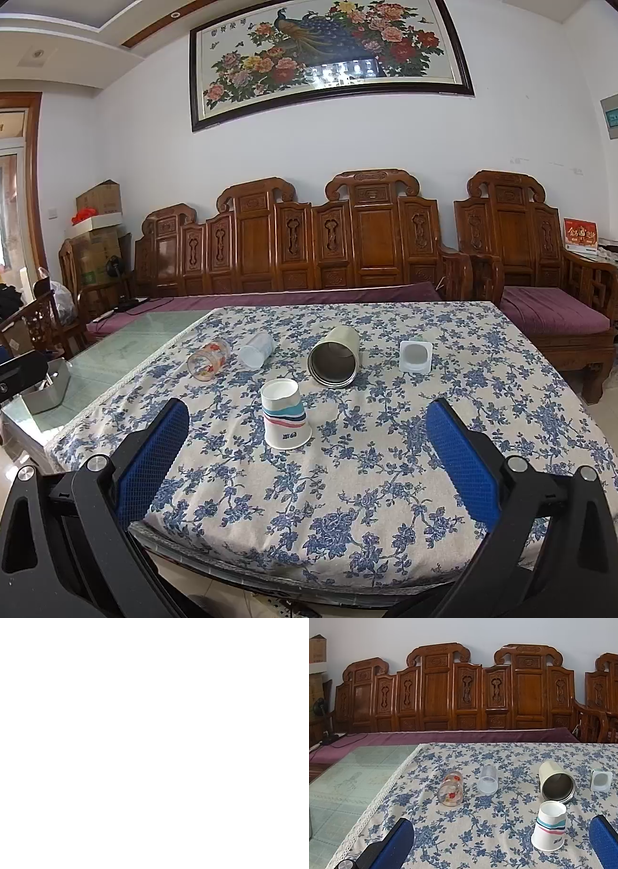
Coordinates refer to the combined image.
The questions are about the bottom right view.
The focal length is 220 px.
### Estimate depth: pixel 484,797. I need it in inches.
23.2 inches

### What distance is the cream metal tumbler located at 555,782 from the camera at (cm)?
53.6 centimeters

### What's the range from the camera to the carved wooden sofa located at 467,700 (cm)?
165.2 centimeters

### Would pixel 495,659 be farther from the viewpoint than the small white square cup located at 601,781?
yes

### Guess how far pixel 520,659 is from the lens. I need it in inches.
60.8 inches

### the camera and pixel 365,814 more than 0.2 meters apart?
yes

